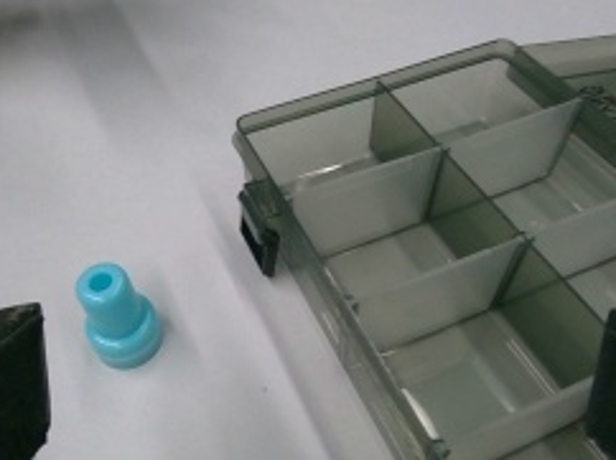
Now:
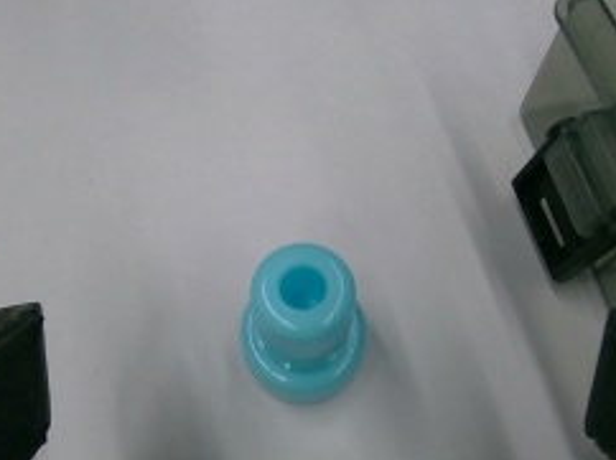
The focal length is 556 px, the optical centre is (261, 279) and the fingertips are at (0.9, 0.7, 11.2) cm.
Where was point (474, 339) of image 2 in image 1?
[227, 315]
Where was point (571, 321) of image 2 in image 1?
[284, 300]
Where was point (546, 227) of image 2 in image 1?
[252, 246]
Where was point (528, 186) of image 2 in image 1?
[244, 229]
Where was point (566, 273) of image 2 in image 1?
[267, 270]
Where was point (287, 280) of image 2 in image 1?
[94, 280]
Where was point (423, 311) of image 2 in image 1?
[198, 308]
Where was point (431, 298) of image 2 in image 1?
[202, 299]
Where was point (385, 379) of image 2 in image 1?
[178, 347]
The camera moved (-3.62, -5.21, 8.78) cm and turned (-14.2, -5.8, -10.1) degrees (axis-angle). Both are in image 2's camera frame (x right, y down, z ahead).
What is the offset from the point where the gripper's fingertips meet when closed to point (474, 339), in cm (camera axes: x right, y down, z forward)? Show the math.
Same point in image 1: (227, 315)
Lens distortion: small
Without the rotation = (227, 315) rotated by (14.2, 5.8, 10.1) degrees = (290, 175)
Shift in x = 290 - 474 = -184 px
Pixels from centre = 290 - 261 = 29 px
Depth = (focal length * move right - pixels from centre * move ahead) / shift = (556 * (-3.62) - 29 * 8.78) / (-184) = (-2012.72 - 254.62) / (-184) = -2267.34 / (-184) = 12.3 cm
Right of the camera = (x - centre x) * depth / focal length = (474 - 261) * 12.3 / 556 = 4.7 cm
Down from the camera = (y - centre y) * depth / focal length = (339 - 279) * 12.3 / 556 = 1.3 cm
Offset = (right, down, depth) - fingertips = (4.7, 1.3, 12.3) - (0.9, 0.7, 11.2) = (3.8, 0.6, 1.1) cm
Would closing now pinch that exact spot? maybe
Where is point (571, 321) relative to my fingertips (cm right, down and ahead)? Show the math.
Same point in image 1: (284, 300)
Lens distortion: small
Without the rotation = (284, 300) rotated by (14.2, 5.8, 10.1) degrees = (350, 170)
Shift in x = 350 - 571 = -221 px
Pixels from centre = 350 - 261 = 89 px
Depth = (focal length * move right - pixels from centre * move ahead) / shift = (556 * (-3.62) - 89 * 8.78) / (-221) = (-2012.72 - 781.42) / (-221) = -2794.14 / (-221) = 12.6 cm
Right of the camera = (x - centre x) * depth / focal length = (571 - 261) * 12.6 / 556 = 7.0 cm
Down from the camera = (y - centre y) * depth / focal length = (321 - 279) * 12.6 / 556 = 1.0 cm
Offset = (right, down, depth) - fingertips = (7.0, 1.0, 12.6) - (0.9, 0.7, 11.2) = (6.1, 0.3, 1.4) cm
Would closing now pinch that exact spot? no
